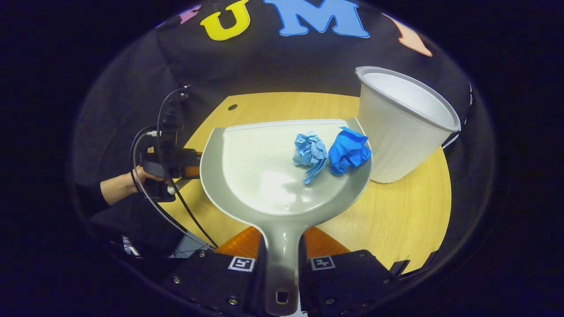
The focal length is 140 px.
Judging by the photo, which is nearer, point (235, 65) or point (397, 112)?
point (397, 112)

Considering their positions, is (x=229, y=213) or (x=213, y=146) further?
(x=213, y=146)

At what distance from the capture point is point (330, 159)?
15.0cm

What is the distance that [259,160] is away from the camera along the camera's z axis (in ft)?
0.561

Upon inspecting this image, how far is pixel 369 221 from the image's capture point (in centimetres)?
17.5

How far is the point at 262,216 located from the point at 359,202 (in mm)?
160

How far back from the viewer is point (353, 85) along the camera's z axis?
410 mm

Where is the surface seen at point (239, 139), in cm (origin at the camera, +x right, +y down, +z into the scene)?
(-5.8, -3.5, 18.2)

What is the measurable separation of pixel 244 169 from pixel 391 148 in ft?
0.606

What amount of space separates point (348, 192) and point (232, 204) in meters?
0.122

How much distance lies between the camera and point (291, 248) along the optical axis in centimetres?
9.2

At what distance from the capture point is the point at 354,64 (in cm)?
33.7

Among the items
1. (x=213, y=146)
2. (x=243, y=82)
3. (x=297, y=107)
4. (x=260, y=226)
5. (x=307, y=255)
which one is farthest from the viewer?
(x=243, y=82)

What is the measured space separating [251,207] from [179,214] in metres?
0.261

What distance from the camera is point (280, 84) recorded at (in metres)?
0.498

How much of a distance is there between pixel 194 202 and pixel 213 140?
7.80 inches

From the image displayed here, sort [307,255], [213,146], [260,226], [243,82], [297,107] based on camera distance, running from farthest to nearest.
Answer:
[243,82]
[297,107]
[213,146]
[260,226]
[307,255]

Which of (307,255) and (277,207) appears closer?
(307,255)

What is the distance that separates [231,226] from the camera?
0.727ft

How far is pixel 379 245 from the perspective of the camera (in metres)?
0.146

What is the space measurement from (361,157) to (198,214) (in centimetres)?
32.0

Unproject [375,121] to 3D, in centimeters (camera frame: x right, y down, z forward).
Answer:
(10.9, -5.5, 13.4)

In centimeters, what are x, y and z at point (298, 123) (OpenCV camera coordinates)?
(2.0, -5.8, 17.9)
